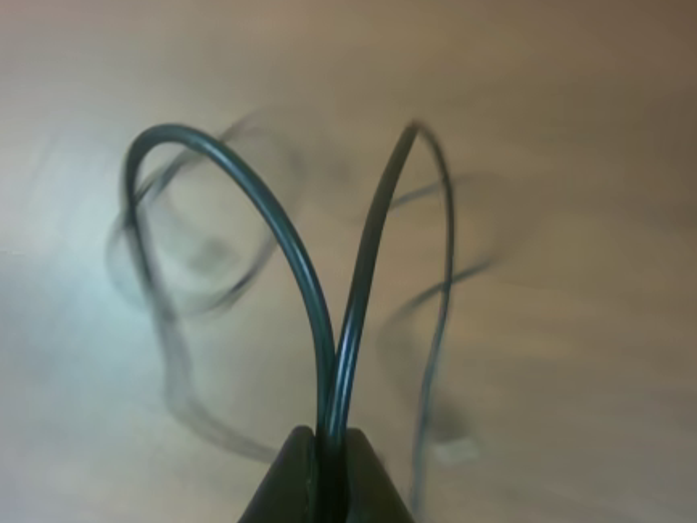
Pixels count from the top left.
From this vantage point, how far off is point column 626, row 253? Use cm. 33.4 cm
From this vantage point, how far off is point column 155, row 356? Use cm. 35.3 cm
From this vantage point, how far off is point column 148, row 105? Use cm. 40.4 cm
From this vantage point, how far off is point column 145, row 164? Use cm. 39.1 cm
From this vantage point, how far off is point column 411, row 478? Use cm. 31.6 cm
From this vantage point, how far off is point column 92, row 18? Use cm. 43.2 cm
